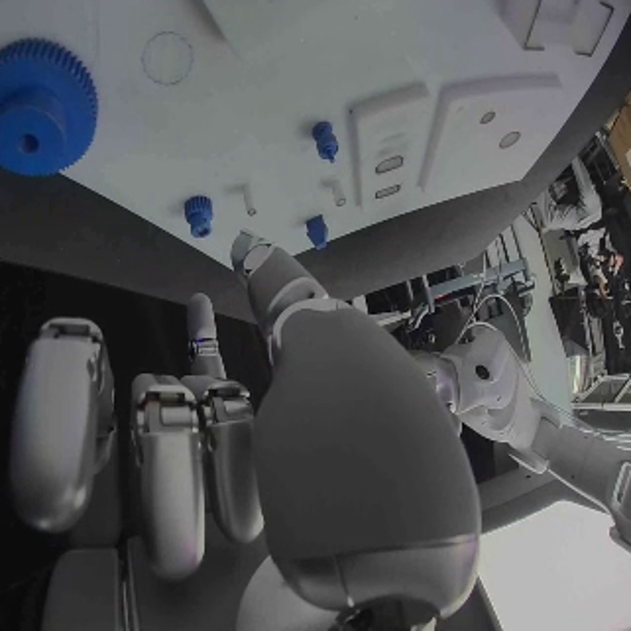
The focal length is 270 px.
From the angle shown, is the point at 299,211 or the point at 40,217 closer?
the point at 40,217

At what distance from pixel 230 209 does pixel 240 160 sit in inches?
1.95

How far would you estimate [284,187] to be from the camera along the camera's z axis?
20.4cm

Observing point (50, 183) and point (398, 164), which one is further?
point (398, 164)

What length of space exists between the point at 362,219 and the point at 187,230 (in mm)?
188

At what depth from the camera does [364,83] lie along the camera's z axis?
0.135m

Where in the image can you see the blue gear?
[34, 103]

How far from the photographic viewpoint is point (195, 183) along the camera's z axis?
0.163 m

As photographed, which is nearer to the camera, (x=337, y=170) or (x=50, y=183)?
(x=50, y=183)

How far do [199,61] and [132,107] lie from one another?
3.7cm

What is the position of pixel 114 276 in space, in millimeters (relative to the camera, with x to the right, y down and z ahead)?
(-206, -39, 223)

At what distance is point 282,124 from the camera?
147mm

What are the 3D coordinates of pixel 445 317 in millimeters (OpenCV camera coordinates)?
(767, -3, 1487)

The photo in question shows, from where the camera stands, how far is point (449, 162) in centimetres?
21.6

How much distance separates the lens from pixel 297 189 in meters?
0.212

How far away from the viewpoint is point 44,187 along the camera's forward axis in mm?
98

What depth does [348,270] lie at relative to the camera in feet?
1.529

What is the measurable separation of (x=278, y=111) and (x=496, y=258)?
191.4cm
